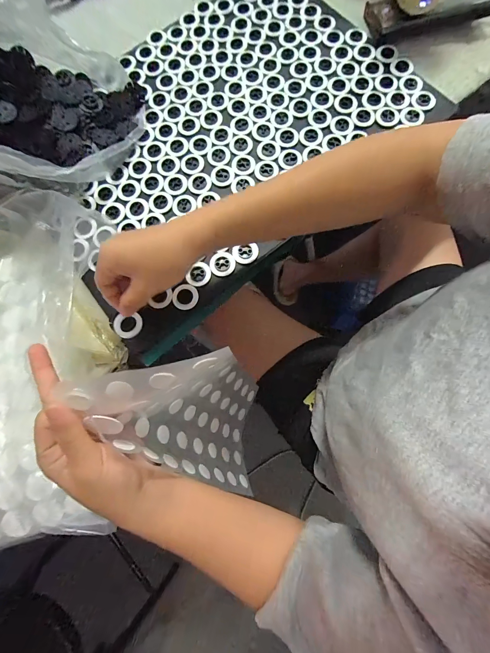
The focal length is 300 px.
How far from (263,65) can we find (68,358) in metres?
0.439

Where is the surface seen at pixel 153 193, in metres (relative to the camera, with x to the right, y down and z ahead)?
(-0.108, -0.158, 0.351)

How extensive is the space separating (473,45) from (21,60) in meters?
0.586

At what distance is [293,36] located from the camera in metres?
0.401

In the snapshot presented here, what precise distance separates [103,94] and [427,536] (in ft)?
1.786

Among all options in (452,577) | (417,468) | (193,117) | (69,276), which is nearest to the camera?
(452,577)

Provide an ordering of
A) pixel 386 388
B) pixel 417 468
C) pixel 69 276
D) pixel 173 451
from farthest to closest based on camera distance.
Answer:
pixel 69 276 → pixel 173 451 → pixel 386 388 → pixel 417 468

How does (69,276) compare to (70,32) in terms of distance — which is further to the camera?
(70,32)

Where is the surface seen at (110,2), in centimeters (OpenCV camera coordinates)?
(-19.0, -45.7, 41.7)

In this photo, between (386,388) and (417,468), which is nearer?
(417,468)

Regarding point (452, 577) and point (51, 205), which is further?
point (51, 205)

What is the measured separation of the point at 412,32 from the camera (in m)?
0.394

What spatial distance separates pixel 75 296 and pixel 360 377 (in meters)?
0.320

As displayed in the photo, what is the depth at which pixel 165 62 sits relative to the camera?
0.393m

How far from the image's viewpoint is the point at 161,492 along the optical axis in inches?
9.65

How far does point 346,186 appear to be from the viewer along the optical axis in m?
0.251

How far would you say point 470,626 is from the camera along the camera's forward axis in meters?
0.137

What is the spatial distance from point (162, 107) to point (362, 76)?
0.865 feet

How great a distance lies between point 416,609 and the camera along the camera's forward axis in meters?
0.163

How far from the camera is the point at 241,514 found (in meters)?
0.282

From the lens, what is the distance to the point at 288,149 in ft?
1.184

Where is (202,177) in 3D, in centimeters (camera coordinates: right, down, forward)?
(-5.0, -17.9, 35.4)
